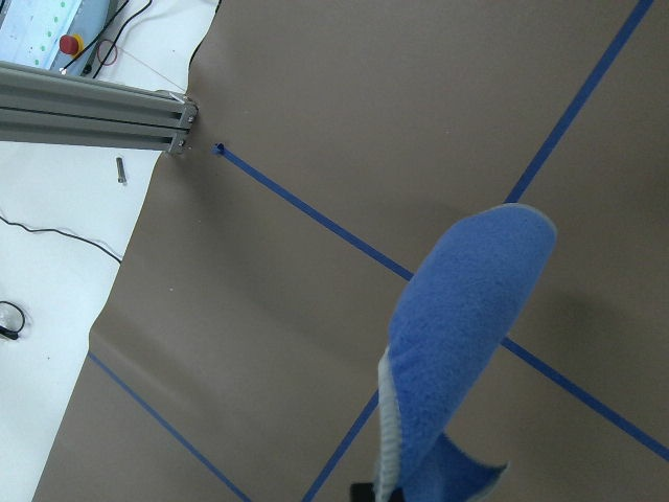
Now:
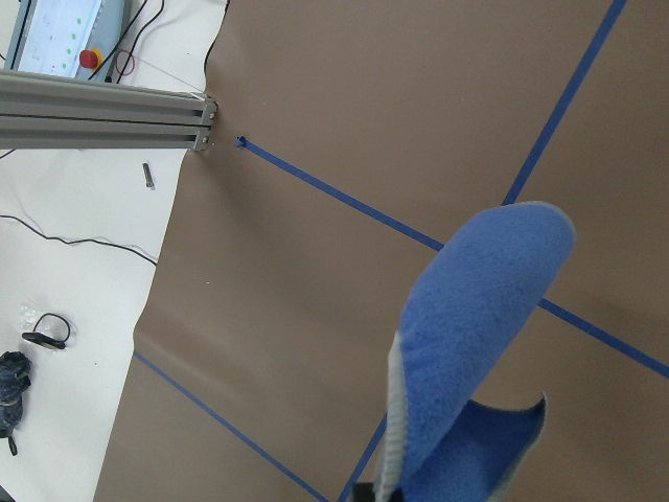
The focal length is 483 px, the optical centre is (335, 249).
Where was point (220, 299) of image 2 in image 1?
[182, 307]
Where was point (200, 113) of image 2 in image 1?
[178, 116]
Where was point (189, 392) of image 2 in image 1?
[142, 400]
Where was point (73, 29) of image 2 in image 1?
[56, 12]
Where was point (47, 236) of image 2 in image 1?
[9, 222]
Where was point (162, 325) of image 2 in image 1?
[120, 328]
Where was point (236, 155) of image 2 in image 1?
[213, 162]
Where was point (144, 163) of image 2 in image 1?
[118, 157]
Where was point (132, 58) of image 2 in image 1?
[115, 48]
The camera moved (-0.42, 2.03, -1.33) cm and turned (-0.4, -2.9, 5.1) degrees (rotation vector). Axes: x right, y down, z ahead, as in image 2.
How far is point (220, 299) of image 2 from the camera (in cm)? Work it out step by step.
Match in image 1: (182, 307)
Lens distortion: small
With the camera's turn undone = (182, 307) rotated by (0.4, 2.9, -5.1) degrees = (214, 315)
Disparity in y = 315 - 299 = 16 px
Pixels from centre = 315 - 249 = 66 px
Depth = (focal length * move down - pixels from centre * move ahead) / disparity = (483 * 2.03 - 66 * (-1.33)) / 16 = (980.49 - (-87.78)) / 16 = 1068.27 / 16 = 66.8 cm
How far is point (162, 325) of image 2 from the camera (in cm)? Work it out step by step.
Match in image 1: (120, 328)
Lens distortion: small
With the camera's turn undone = (120, 328) rotated by (0.4, 2.9, -5.1) degrees = (156, 340)
Disparity in y = 340 - 325 = 15 px
Pixels from centre = 340 - 249 = 91 px
Depth = (focal length * move down - pixels from centre * move ahead) / disparity = (483 * 2.03 - 91 * (-1.33)) / 15 = (980.49 - (-121.03)) / 15 = 1101.52 / 15 = 73.4 cm
